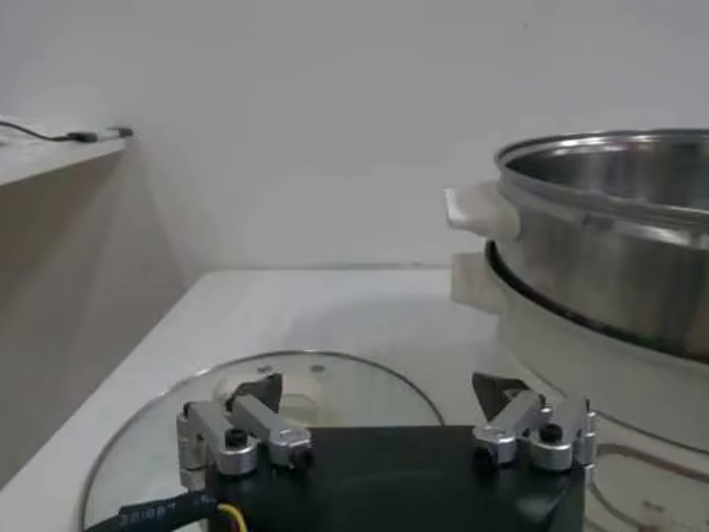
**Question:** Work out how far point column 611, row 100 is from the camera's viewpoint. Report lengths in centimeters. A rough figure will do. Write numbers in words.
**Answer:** sixty-two centimetres

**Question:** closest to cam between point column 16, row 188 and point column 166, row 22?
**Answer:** point column 166, row 22

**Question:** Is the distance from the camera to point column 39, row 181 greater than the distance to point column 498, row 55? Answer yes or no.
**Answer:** yes

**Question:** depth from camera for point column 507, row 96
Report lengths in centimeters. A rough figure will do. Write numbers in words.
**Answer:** sixty-three centimetres

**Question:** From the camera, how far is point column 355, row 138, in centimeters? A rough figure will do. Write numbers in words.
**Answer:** sixty-seven centimetres

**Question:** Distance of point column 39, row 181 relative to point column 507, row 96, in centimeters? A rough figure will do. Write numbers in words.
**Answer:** seventy-one centimetres

